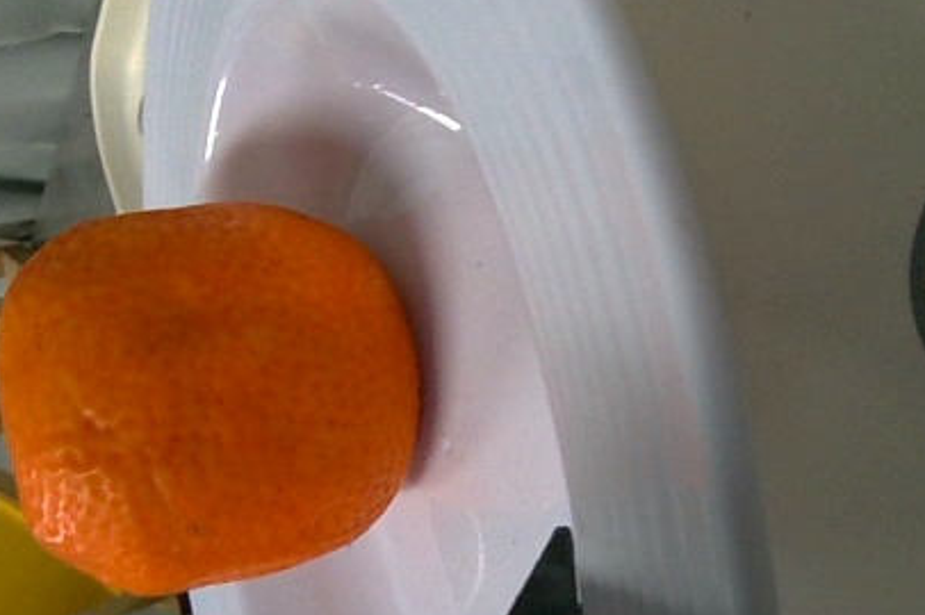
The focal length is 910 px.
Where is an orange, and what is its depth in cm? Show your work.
Position in the image: (208, 367)
Endpoints: (4, 430), (412, 355)
Span in the image = √((412 − 4)² + (430 − 355)²) = 415 px
True span ≈ 6.6 cm
Distance from the camera = focal length × true span / span in the image = 910 × 6.6 / 415 = 14.5 cm
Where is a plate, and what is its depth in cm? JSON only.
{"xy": [577, 372], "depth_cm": 7.4}
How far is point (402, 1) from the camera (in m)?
0.092
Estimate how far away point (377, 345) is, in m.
0.156
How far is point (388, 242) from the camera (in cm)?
16.6
